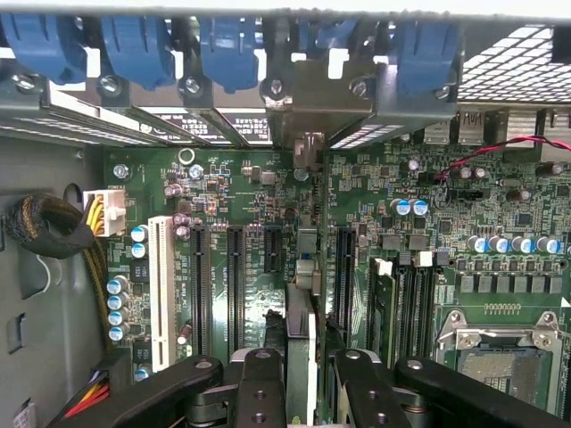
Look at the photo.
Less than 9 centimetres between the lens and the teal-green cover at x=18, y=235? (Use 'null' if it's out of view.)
null
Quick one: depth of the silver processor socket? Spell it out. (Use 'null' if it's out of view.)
twenty-one centimetres
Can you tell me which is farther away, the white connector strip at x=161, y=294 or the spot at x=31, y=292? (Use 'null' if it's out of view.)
the white connector strip at x=161, y=294
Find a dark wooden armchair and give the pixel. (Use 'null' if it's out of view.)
null
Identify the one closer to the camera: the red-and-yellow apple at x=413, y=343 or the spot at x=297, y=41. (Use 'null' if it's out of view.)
null
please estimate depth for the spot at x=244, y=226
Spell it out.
twenty centimetres
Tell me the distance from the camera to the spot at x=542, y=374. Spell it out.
twenty-one centimetres
